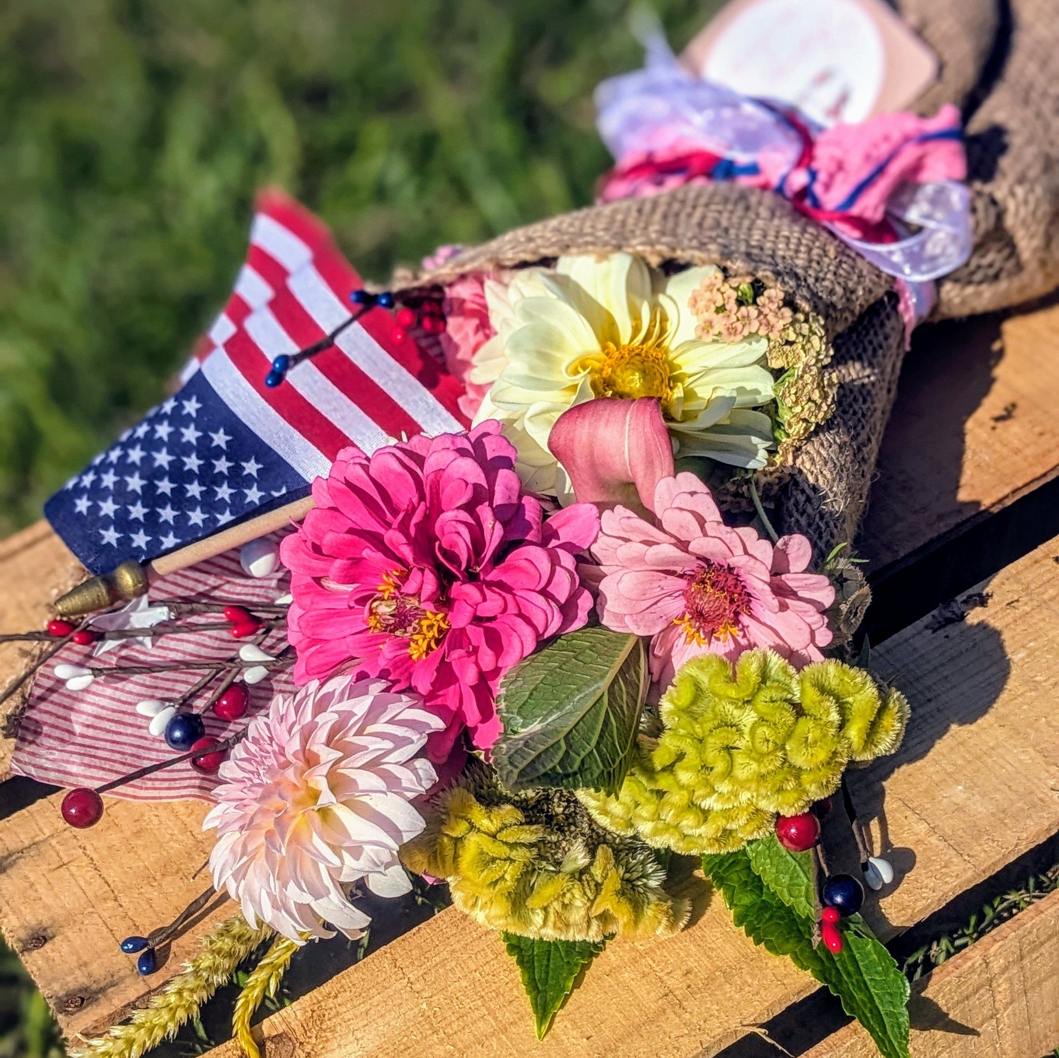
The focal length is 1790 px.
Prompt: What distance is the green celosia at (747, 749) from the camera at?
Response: about 49.0cm

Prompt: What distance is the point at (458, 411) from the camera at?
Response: about 59.6cm

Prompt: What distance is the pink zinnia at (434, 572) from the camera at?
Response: about 49.8cm

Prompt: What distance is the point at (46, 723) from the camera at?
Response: about 57.6cm

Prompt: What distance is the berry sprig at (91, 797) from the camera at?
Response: about 55.5cm

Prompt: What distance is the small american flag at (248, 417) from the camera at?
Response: about 59.1cm

